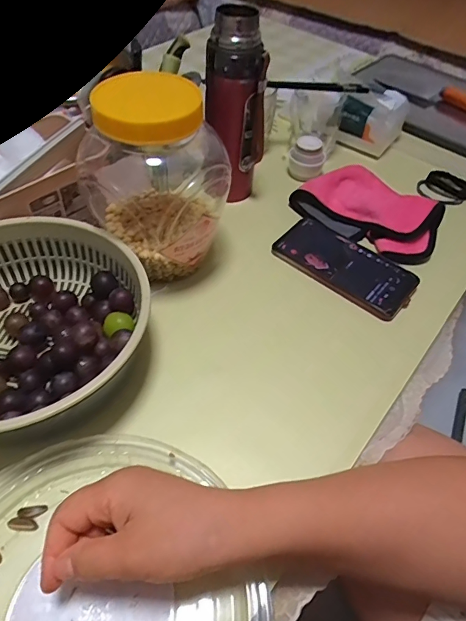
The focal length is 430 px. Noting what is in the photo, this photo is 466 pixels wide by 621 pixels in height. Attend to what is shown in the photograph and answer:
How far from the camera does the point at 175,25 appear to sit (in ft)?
4.693

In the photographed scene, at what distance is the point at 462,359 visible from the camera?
109.9 centimetres

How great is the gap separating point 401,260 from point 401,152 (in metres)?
0.266

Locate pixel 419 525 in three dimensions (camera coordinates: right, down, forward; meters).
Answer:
(0.119, 0.137, 0.275)

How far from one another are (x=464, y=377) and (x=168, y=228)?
0.983 metres

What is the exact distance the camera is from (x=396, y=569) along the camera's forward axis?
28.1 cm

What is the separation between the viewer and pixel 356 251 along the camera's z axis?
521 mm

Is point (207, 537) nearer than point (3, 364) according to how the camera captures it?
Yes

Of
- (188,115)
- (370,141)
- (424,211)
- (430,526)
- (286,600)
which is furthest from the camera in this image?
(370,141)

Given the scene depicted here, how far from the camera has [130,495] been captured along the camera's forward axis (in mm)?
261

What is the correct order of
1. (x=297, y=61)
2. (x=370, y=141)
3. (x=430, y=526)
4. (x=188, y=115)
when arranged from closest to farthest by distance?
(x=430, y=526), (x=188, y=115), (x=370, y=141), (x=297, y=61)

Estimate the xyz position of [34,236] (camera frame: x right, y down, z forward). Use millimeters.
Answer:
(-205, -77, 445)

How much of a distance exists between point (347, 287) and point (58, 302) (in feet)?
1.025

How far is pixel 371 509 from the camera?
0.909 ft

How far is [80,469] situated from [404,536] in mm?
247

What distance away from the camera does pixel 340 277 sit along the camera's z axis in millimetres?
495

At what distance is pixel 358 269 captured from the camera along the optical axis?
504mm

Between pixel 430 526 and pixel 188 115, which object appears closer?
pixel 430 526

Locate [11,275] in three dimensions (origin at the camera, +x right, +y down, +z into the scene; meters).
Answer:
(-0.238, -0.038, 0.462)

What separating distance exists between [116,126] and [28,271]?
0.191 metres

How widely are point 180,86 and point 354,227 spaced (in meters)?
0.284

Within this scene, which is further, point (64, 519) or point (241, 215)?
point (241, 215)

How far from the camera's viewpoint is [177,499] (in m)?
0.261
